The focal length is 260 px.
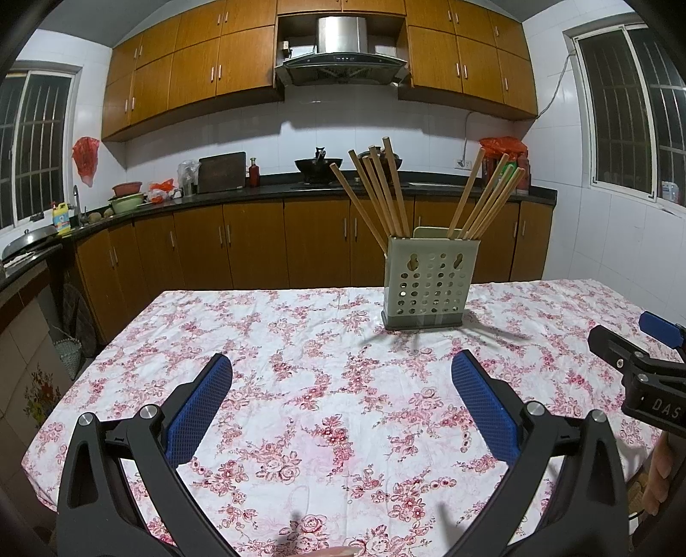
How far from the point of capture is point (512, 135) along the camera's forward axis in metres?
1.786

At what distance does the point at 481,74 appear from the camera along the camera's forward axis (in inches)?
50.93

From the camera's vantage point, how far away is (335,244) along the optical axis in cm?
155.1

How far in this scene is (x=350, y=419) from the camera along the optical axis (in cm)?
24.0

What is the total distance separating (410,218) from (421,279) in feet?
4.060

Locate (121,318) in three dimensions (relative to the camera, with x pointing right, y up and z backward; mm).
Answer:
(-1475, -267, -1300)

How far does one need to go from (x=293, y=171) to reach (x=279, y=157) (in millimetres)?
160

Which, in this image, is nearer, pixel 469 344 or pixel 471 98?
pixel 469 344

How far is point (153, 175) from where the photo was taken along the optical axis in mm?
1810

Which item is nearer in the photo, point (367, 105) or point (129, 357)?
point (129, 357)

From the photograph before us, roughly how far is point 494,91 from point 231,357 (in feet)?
7.239

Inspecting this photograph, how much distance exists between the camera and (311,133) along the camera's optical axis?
1795 millimetres

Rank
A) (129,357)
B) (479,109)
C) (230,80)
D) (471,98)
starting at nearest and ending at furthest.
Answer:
(129,357) → (230,80) → (471,98) → (479,109)

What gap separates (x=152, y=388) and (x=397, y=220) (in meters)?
0.380

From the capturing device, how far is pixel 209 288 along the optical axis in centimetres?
162.6

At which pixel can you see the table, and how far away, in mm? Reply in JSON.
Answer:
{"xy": [129, 369], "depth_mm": 271}

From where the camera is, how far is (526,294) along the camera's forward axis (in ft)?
1.601

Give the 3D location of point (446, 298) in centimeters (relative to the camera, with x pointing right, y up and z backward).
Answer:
(15.7, -3.0, -37.5)
